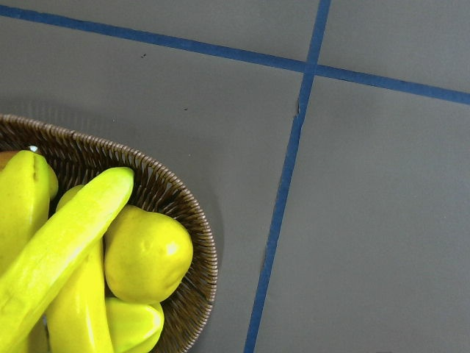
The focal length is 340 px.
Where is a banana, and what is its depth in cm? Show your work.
Location: (46, 262)
Endpoints: (33, 236), (76, 269)
Size in pixels = sqrt((76 - 33)^2 + (269 - 236)^2) = 54 px
Actual size: about 3.7 cm
Distance from the camera = focal length * actual size / size in pixels = 340 * 3.7 / 54 = 23.3 cm
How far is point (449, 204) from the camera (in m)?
0.327
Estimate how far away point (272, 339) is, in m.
0.350
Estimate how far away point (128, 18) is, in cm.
32.5
